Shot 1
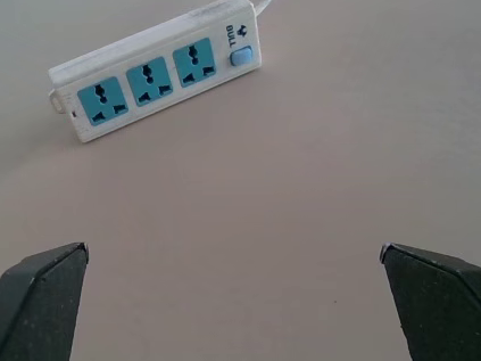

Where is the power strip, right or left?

Left.

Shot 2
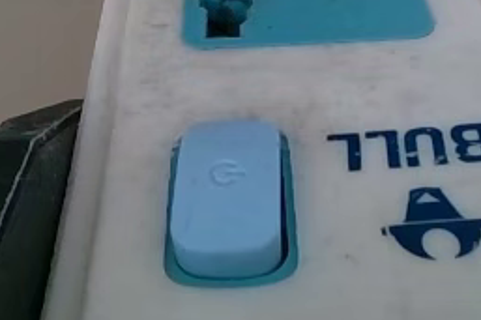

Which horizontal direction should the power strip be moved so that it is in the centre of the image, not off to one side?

Left.

